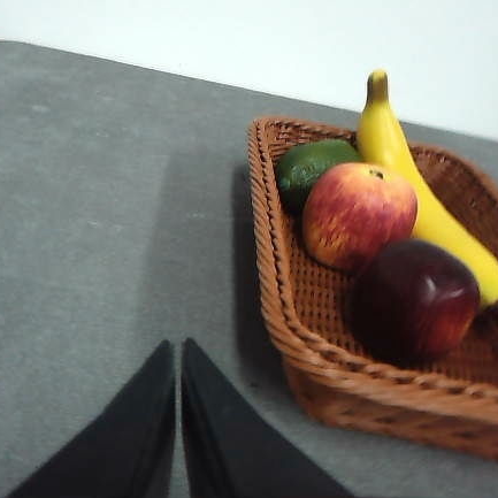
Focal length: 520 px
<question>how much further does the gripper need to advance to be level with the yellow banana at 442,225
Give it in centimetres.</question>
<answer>23.0 centimetres</answer>
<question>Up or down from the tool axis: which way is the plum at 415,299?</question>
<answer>down</answer>
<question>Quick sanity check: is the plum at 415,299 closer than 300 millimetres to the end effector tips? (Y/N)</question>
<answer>Y</answer>
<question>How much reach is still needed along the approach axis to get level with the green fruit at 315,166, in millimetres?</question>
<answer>272 millimetres</answer>
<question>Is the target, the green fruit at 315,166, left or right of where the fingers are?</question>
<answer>right</answer>
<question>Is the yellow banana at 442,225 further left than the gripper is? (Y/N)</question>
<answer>N</answer>
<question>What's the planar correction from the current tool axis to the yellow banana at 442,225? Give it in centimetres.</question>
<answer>17.8 centimetres to the right, 5.2 centimetres down</answer>
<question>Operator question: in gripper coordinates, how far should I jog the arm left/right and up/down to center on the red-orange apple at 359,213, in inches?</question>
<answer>4.4 inches to the right, 1.3 inches down</answer>
